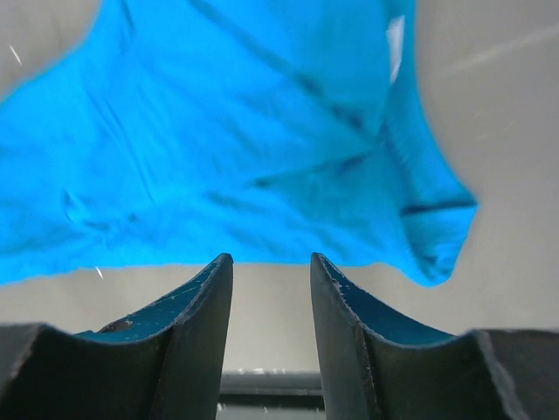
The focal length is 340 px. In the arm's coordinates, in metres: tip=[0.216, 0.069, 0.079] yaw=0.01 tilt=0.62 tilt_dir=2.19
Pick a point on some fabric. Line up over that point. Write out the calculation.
Fabric: at (255, 130)
Going straight down, the gripper lands at: (308, 216)
Gap right in the image ~ -0.032 m
Gap up in the image ~ 0.045 m
Image right, in the arm's axes = (cos(yaw), sin(yaw)) = (cos(0.01), sin(0.01)) = (1.000, 0.010)
Image up, in the arm's axes = (-sin(yaw), cos(yaw)) = (-0.010, 1.000)
Move = gap right * image right + gap up * image up = -0.032 * (1.000, 0.010) + 0.045 * (-0.010, 1.000) = (-0.032, 0.045) m
Target = tip + move = (0.216, 0.069) + (-0.032, 0.045) = (0.184, 0.114) m
Distance to move = sqrt((-0.032)**2 + 0.045**2) = 0.055 m
Lined up before moving (within 0.02 m)? 0.055 >= 0.02, so no
